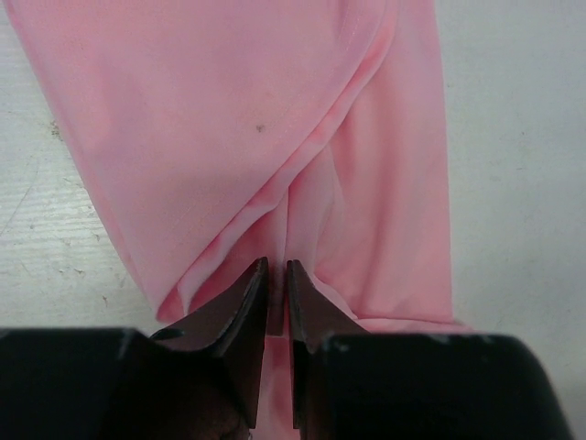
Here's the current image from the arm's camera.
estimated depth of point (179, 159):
165 millimeters.
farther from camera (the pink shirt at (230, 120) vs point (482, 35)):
Point (482, 35).
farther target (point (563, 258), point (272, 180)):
Point (563, 258).
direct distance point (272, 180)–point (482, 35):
171 millimeters.
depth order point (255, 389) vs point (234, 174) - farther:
Point (234, 174).
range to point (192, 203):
167 millimeters.
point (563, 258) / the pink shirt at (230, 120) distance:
245 millimeters.
